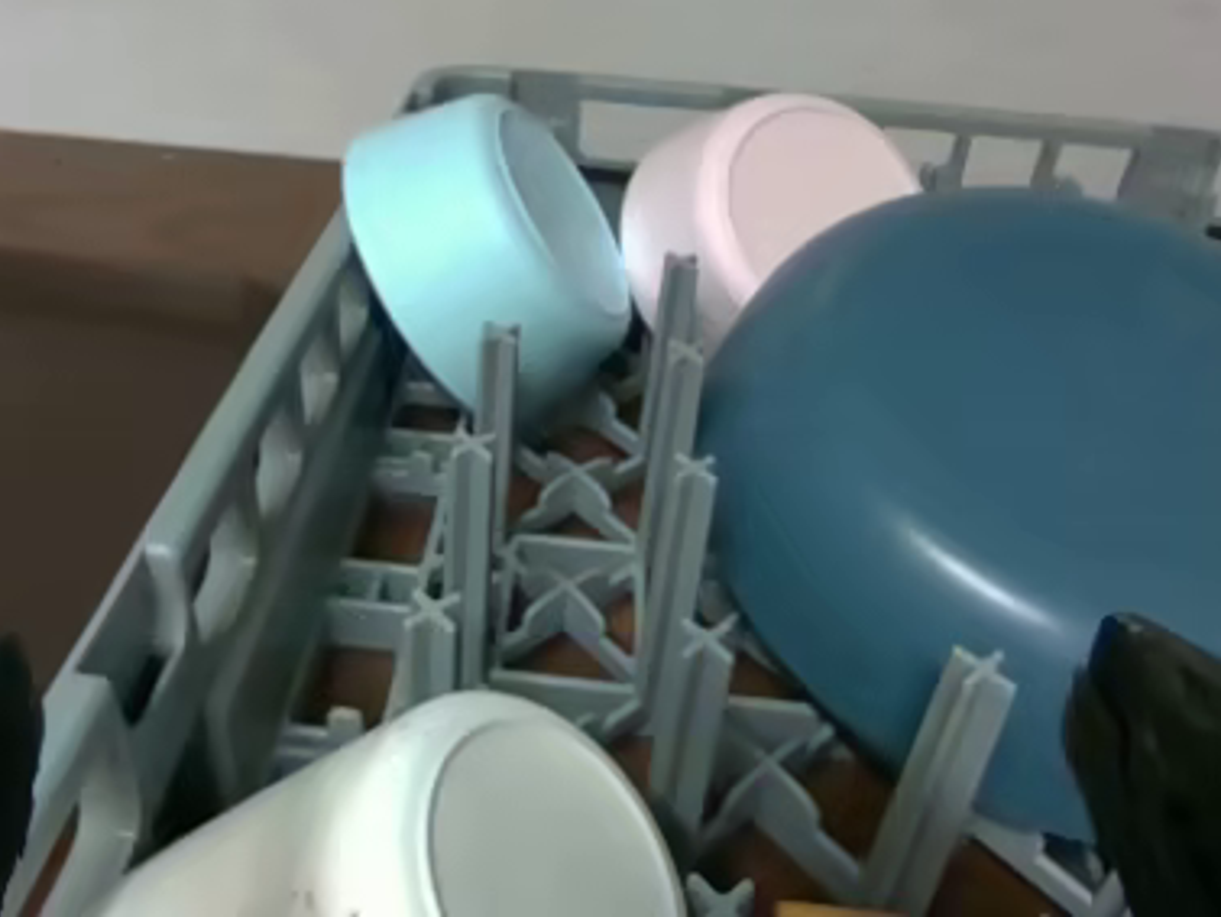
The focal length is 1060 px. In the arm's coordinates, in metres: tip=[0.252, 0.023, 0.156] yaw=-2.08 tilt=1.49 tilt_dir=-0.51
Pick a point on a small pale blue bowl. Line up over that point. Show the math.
Small pale blue bowl: pixel (477, 225)
Spot straight below the gripper: below the image
Gap right in the image ≈ -0.017 m
Gap up in the image ≈ 0.230 m
Image right, in the arm's axes = (cos(yaw), sin(yaw)) = (cos(-2.08), sin(-2.08)) = (-0.487, -0.873)
Image up, in the arm's axes = (-sin(yaw), cos(yaw)) = (0.873, -0.487)
Move = gap right × image right + gap up × image up = -0.017 × (-0.487, -0.873) + 0.230 × (0.873, -0.487) = (0.209, -0.097) m
Target = tip + move = (0.252, 0.023) + (0.209, -0.097) = (0.461, -0.074) m
Distance to move = √(0.209² + (-0.097)²) = 0.230 m
Lined up before moving (within 0.02 m)? 0.230 ≥ 0.02, so no
